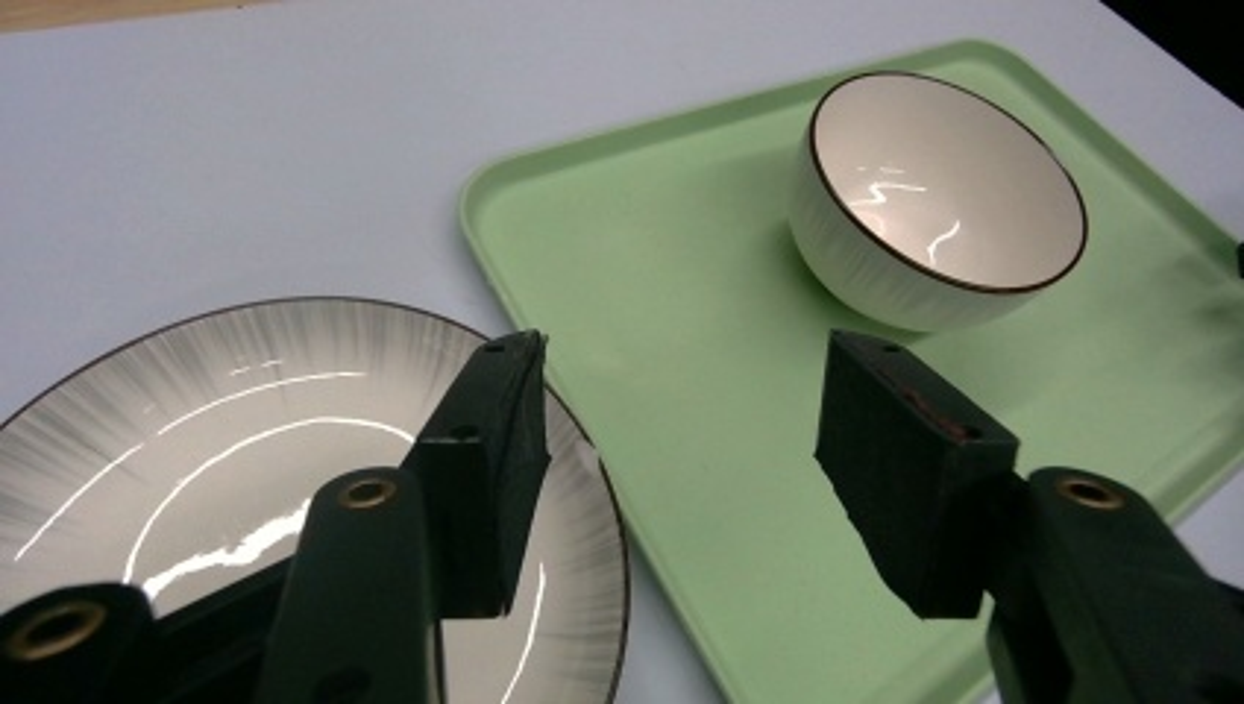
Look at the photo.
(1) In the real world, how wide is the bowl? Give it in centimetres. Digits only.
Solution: 10.9
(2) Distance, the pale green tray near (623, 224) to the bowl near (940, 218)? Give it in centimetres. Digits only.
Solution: 14.5
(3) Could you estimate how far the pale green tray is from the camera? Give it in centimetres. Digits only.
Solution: 28.7
